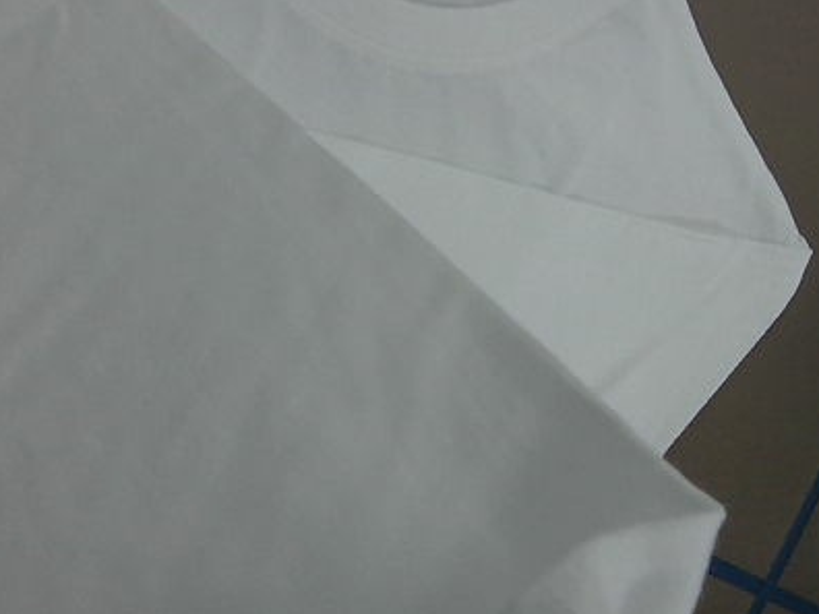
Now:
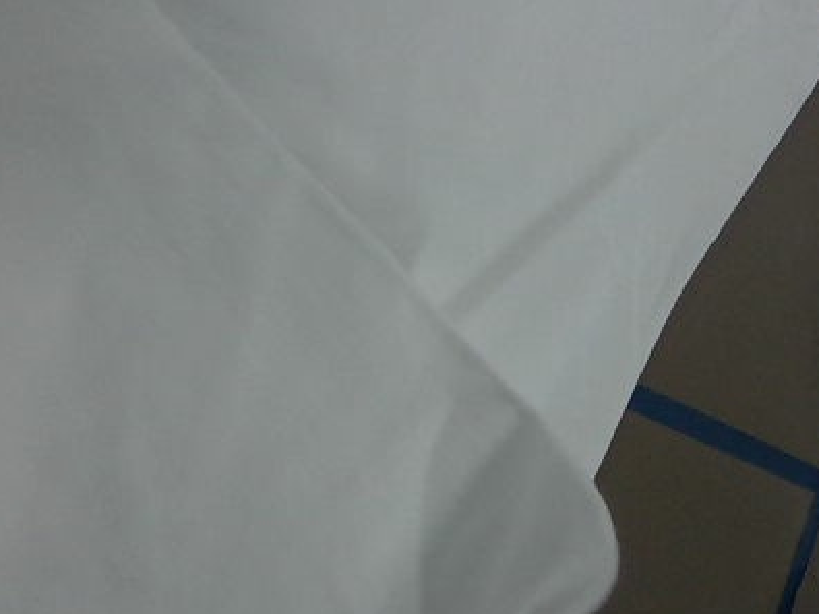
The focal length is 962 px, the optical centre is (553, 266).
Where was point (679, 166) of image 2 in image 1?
[670, 368]
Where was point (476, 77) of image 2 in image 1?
[531, 317]
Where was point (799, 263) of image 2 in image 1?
[760, 431]
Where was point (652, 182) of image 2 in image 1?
[649, 380]
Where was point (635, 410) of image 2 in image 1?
hidden
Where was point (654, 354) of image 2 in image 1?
hidden
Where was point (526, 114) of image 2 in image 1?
[563, 338]
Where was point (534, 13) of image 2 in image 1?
[576, 272]
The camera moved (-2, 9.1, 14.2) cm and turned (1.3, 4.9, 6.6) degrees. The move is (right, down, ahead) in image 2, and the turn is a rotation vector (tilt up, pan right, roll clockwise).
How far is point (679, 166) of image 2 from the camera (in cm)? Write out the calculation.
In image 1: (670, 368)
Lens distortion: small
Corrected for the turn = (670, 368) rotated by (-1.3, -4.9, -6.6) degrees = (600, 380)
Parallax in y = 380 - 166 = 214 px
Pixels from centre = 380 - 266 = 114 px
Depth = (focal length × move down - pixels from centre × move ahead) / parallax = (962 × 9.1 - 114 × 14.2) / 214 = (8754.2 - 1618.8) / 214 = 7135.4 / 214 = 33.3 cm
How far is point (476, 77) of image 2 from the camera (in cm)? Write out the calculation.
In image 1: (531, 317)
Lens distortion: small
Corrected for the turn = (531, 317) rotated by (-1.3, -4.9, -6.6) degrees = (456, 346)
Parallax in y = 346 - 77 = 269 px
Pixels from centre = 346 - 266 = 80 px
Depth = (focal length × move down - pixels from centre × move ahead) / parallax = (962 × 9.1 - 80 × 14.2) / 269 = (8754.2 - 1136) / 269 = 7618.2 / 269 = 28.3 cm
